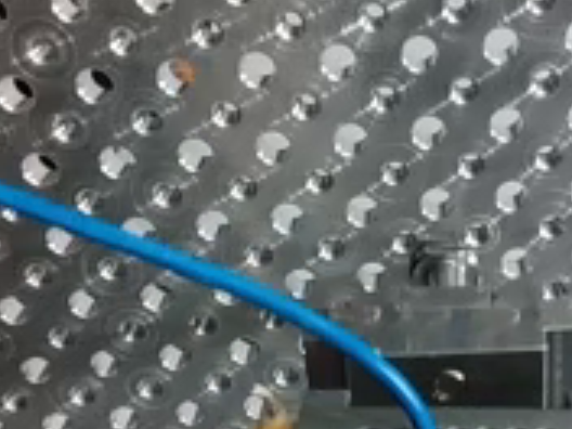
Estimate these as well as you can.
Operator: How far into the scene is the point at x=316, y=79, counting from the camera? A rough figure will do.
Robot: 247 millimeters.
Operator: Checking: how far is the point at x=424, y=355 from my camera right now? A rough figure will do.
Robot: 128 millimeters.
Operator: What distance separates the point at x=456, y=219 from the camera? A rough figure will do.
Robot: 258 millimeters.
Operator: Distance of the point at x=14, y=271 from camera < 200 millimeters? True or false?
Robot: False.
